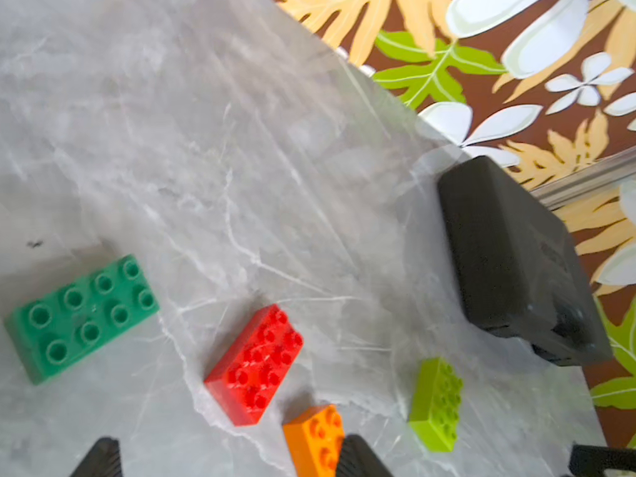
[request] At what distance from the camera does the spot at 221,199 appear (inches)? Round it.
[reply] I'd say 12 inches.
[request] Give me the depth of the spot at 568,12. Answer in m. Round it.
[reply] Roughly 0.56 metres.
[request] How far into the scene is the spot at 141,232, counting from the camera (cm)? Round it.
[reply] Around 23 centimetres.
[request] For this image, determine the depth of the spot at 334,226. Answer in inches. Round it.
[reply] Depth: 15 inches.
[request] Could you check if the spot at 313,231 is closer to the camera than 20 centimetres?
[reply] no
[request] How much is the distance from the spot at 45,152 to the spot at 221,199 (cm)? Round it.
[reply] They're about 12 centimetres apart.
